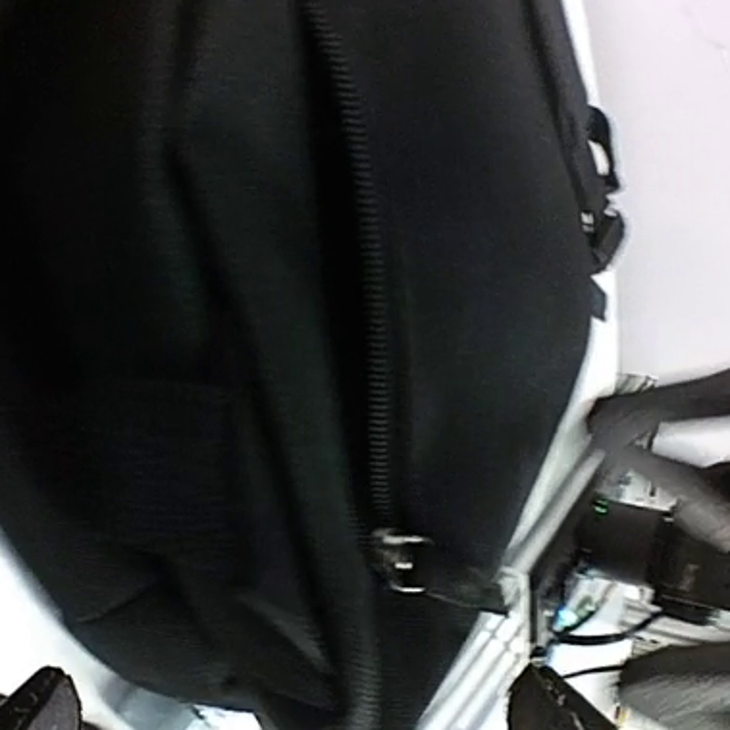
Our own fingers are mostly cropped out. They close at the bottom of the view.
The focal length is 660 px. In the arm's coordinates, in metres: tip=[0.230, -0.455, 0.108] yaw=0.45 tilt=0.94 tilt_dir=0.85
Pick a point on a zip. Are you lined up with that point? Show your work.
Zip: at (368, 303)
Where the gripper would land if lowered vertically: (34, 556)
Gap right in the image ≈ 0.040 m
Gap up in the image ≈ 0.060 m
Image right, in the arm's axes = (cos(yaw), sin(yaw)) = (cos(0.45), sin(0.45)) = (0.900, 0.435)
Image up, in the arm's axes = (-sin(yaw), cos(yaw)) = (-0.435, 0.900)
Move = gap right × image right + gap up × image up = 0.040 × (0.900, 0.435) + 0.060 × (-0.435, 0.900) = (0.010, 0.071) m
Goal = tip + move = (0.230, -0.455) + (0.010, 0.071) = (0.240, -0.384) m
Length of the move = √(0.010² + 0.071²) = 0.072 m
Lined up (within 0.02 m)? 0.072 ≥ 0.02, so no
